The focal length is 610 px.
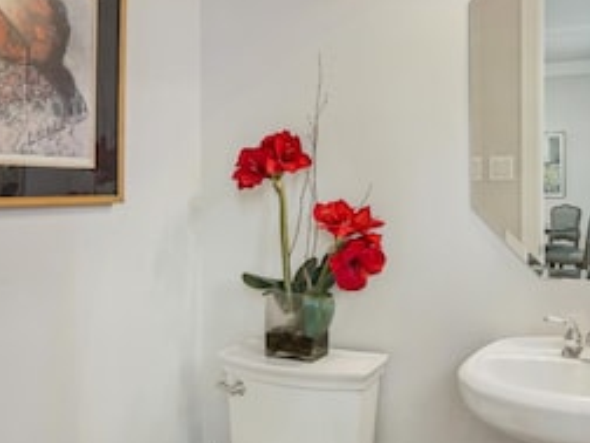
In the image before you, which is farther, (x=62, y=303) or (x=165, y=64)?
(x=165, y=64)

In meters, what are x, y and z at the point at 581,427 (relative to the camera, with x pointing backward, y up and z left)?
(-1.12, -0.39, -0.54)

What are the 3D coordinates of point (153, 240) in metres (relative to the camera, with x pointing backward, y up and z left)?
(-1.78, -0.05, 0.40)

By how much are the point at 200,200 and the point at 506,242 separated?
0.95m

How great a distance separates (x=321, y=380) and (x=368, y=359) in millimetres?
170

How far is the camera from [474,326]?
1.62 metres

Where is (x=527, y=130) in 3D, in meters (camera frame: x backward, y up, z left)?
(-1.55, 0.24, -0.61)

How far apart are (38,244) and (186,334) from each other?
611 mm

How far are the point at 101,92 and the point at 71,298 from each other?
516mm

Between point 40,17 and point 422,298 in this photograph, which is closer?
point 40,17

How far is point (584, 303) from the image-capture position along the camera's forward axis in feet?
4.89

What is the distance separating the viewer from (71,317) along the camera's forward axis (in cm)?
153

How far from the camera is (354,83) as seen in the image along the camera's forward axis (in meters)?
1.75

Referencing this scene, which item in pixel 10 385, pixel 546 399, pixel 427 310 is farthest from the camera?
pixel 427 310

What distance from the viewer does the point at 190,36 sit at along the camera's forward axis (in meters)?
1.92

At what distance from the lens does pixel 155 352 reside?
5.88 feet

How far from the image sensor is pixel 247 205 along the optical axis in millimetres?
1903

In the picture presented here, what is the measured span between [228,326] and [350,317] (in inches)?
15.8

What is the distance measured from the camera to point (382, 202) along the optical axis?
1722 mm

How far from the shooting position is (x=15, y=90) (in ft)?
4.45

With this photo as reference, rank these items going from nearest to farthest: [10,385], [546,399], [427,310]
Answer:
[546,399]
[10,385]
[427,310]

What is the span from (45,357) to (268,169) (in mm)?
696
